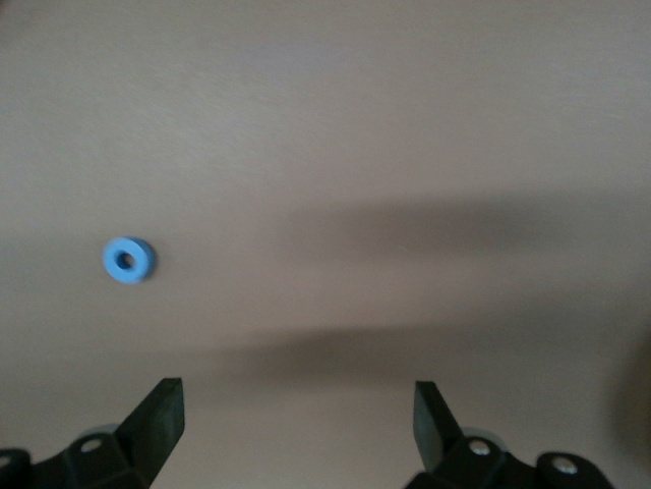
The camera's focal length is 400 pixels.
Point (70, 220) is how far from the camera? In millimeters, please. Maybe 222 mm.
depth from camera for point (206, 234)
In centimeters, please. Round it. Approximately 22 cm.
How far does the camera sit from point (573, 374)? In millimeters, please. About 221 mm.
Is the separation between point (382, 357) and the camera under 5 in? No
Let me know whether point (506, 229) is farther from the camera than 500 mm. No
